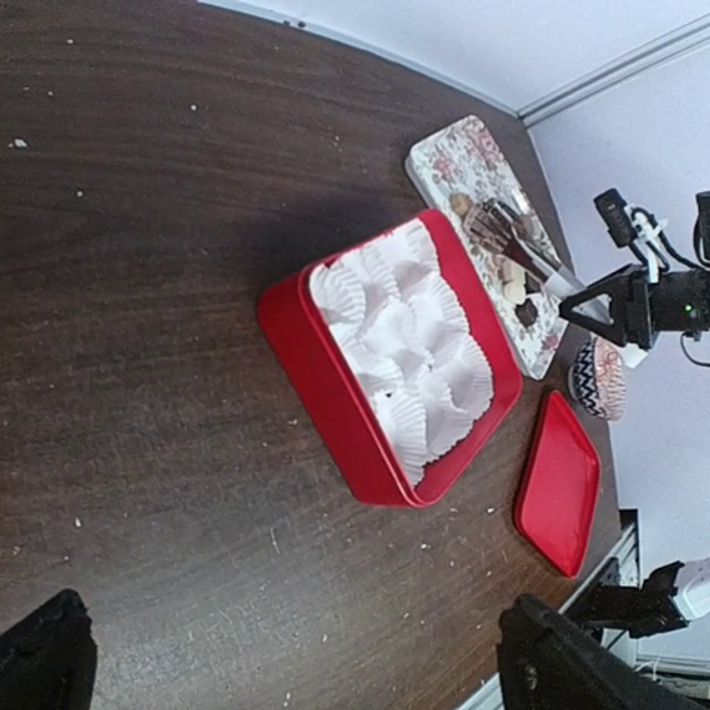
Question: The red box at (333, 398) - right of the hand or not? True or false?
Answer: true

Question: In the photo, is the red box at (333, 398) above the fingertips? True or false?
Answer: true

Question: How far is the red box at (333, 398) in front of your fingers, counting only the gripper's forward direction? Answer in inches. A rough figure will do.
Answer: about 9 in

